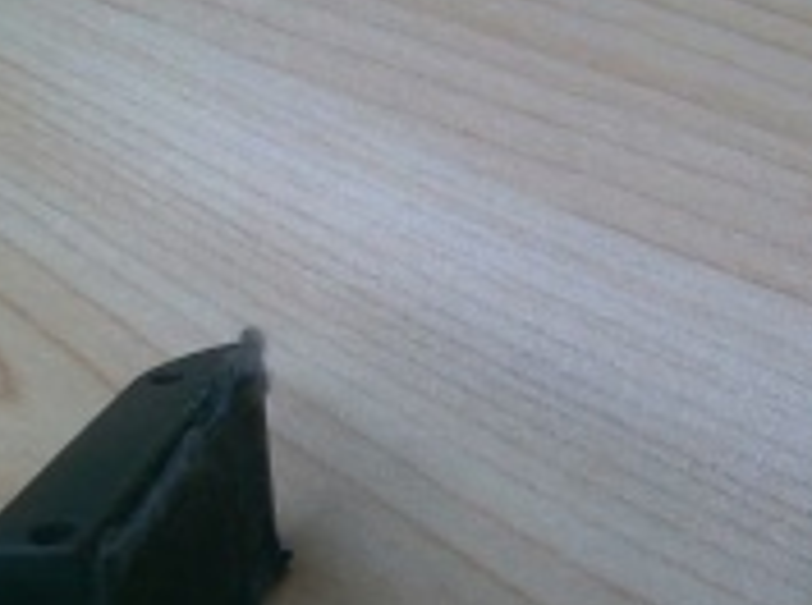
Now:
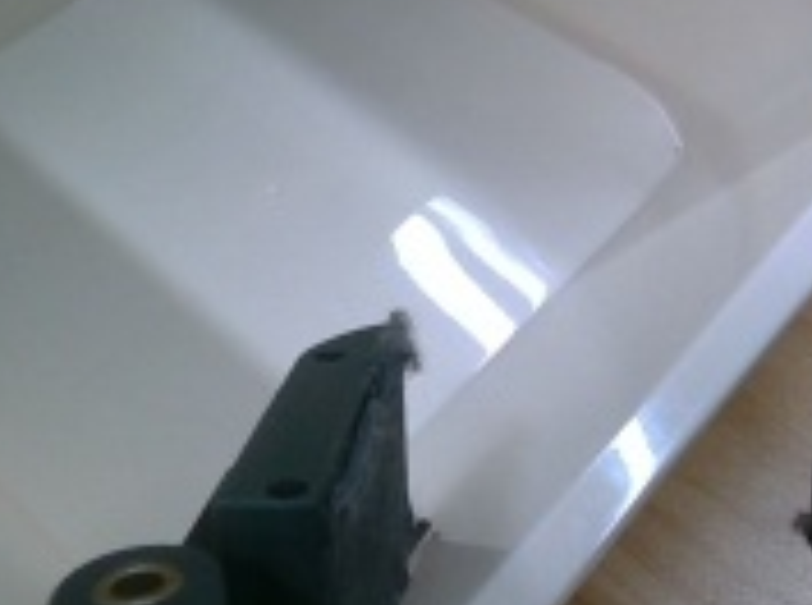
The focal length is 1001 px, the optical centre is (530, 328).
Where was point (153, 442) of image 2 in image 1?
out of view
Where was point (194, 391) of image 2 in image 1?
out of view
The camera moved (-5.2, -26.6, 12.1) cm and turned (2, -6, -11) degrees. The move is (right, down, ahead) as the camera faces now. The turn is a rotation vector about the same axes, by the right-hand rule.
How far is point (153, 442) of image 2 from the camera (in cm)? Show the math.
In image 1: out of view, so can't triangulate
Estimated depth ≈ 15.2 cm
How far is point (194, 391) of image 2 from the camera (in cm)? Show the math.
In image 1: out of view, so can't triangulate
Estimated depth ≈ 15.8 cm
